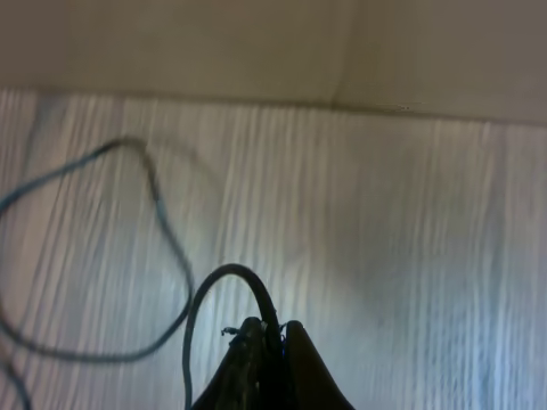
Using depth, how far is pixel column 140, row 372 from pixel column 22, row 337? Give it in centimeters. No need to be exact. Somewhere around 10 cm.
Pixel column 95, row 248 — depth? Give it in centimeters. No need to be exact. 30 cm or so.
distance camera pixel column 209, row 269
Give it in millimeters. It's about 290 mm away.
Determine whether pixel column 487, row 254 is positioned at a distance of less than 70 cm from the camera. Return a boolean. true
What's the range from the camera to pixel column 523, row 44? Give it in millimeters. Depth: 184 mm.
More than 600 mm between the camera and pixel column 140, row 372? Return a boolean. false
